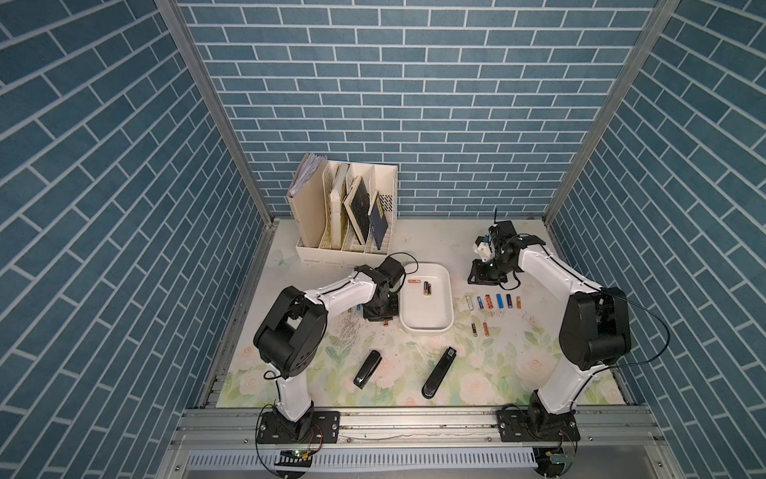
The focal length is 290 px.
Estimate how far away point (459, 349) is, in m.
0.883
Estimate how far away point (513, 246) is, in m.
0.681
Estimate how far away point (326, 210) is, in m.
1.051
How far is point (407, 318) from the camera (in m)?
0.945
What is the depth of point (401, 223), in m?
1.221
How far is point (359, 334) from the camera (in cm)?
91.5
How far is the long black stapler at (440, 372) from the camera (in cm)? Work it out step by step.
True size ~ 15.5 cm
Edge pixels: (424, 397), (455, 348)
Size in pixels = sqrt((455 - 424)**2 + (397 - 348)**2) = 58 px
Distance from the camera = focal length * true size / size in pixels = 290 * 15.5 / 58 = 77.5 cm
